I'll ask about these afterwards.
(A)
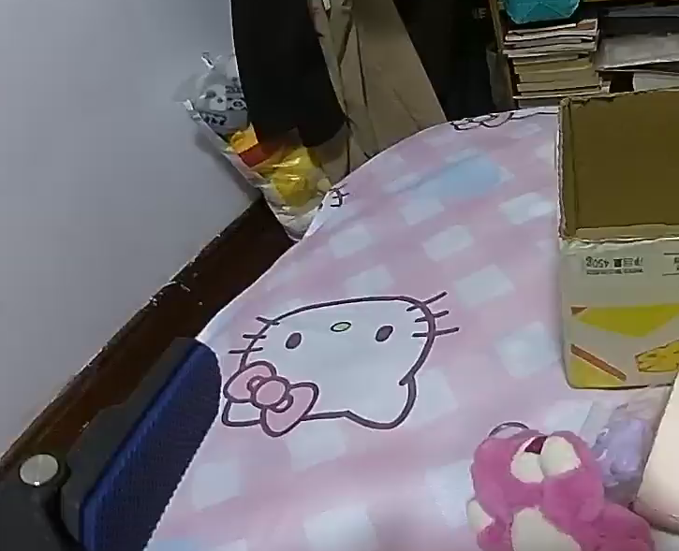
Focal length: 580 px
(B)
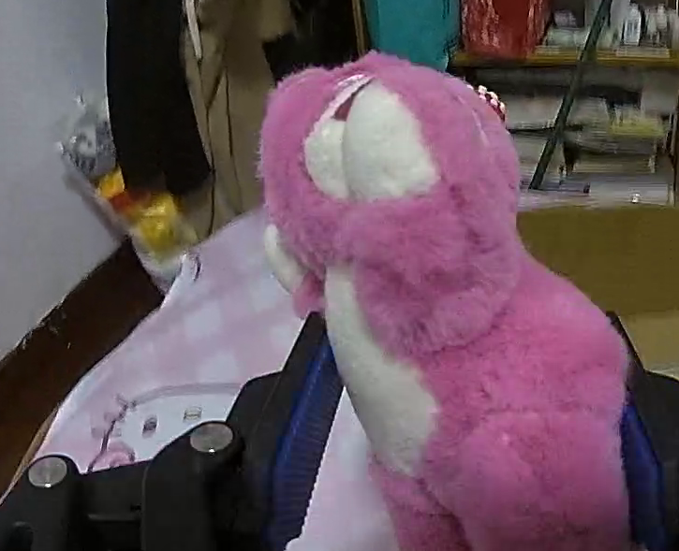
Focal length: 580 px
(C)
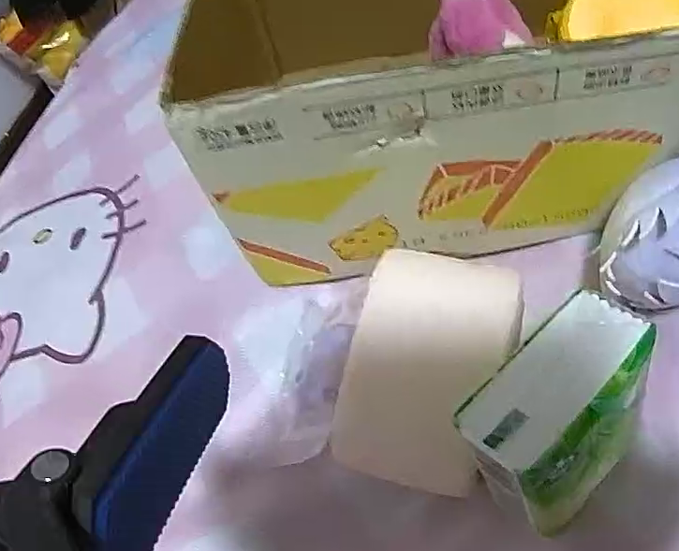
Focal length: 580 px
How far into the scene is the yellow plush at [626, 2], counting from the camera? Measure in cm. The yellow plush at [626, 2] sits 23 cm from the camera.
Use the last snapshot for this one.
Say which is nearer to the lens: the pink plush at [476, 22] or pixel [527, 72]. Looking at the pink plush at [476, 22] and pixel [527, 72], what sits nearer the lens is pixel [527, 72].
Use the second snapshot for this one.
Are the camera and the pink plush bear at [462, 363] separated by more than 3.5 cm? yes
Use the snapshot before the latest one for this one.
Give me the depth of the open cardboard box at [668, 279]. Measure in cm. The camera sees the open cardboard box at [668, 279] at a depth of 38 cm.
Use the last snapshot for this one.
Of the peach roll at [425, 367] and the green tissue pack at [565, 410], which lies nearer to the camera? Weighing the peach roll at [425, 367] against the green tissue pack at [565, 410] for camera distance, the nearer is the green tissue pack.
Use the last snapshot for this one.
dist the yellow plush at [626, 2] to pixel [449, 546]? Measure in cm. In the real scene, the yellow plush at [626, 2] and pixel [449, 546] are separated by 26 cm, point to point.
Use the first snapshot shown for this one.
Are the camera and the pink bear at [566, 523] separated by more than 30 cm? no
